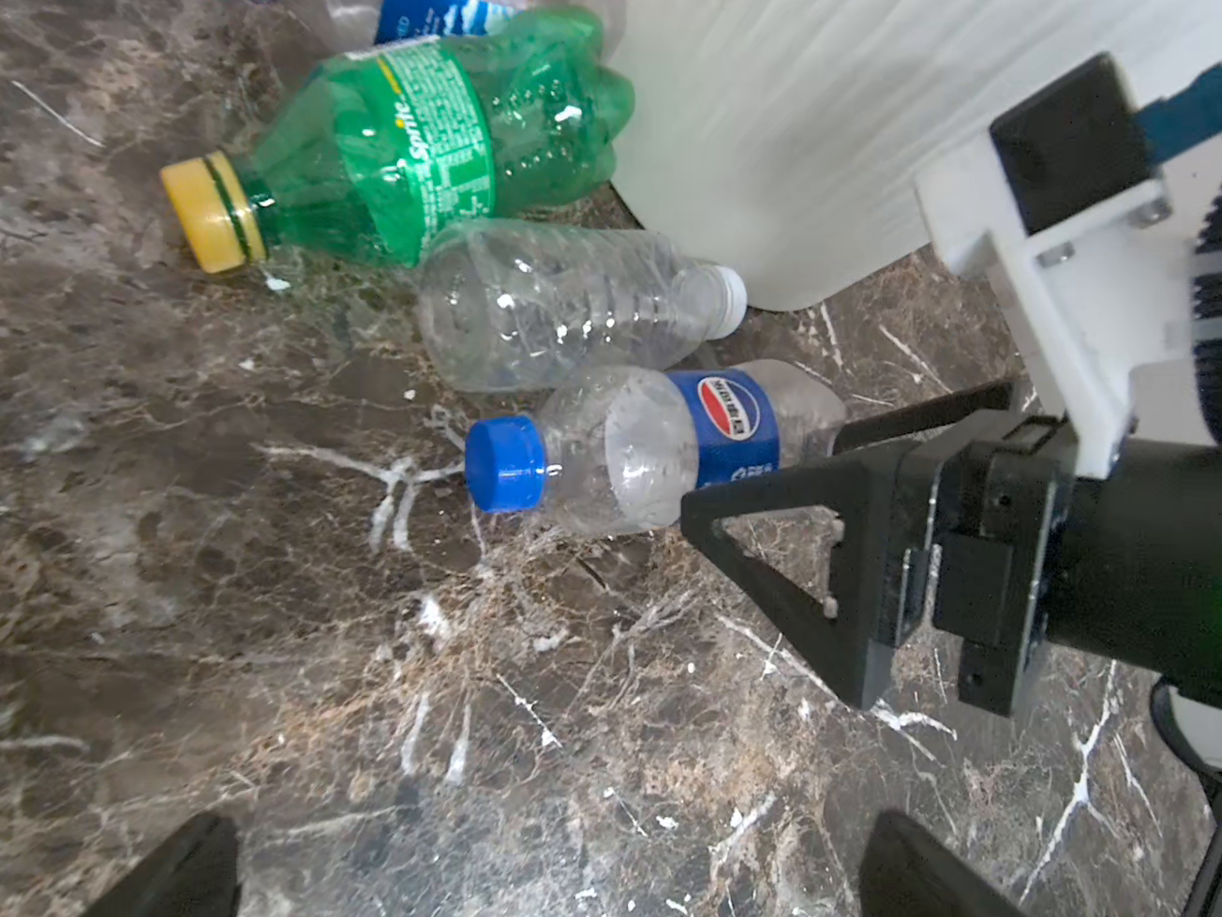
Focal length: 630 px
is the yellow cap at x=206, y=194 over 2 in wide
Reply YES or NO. NO.
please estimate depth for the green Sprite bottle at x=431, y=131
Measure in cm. 19.7 cm.
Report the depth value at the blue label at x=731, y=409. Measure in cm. 23.4 cm.
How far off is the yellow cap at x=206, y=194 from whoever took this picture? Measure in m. 0.186 m.
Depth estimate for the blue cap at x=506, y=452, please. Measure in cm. 20.3 cm.
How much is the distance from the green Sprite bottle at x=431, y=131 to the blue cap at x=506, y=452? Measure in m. 0.096 m.
